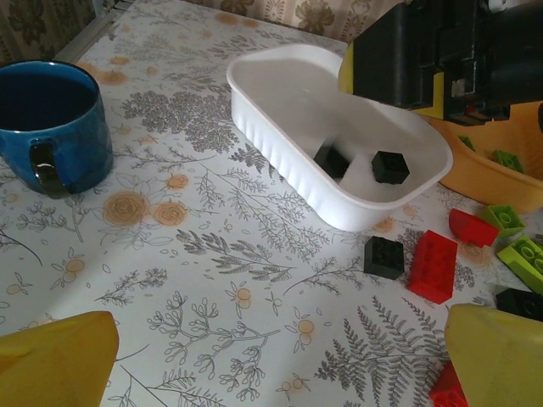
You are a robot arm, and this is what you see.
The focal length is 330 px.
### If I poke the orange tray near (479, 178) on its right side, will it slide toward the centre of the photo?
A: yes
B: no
A: yes

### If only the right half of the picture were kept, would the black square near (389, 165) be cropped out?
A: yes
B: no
B: no

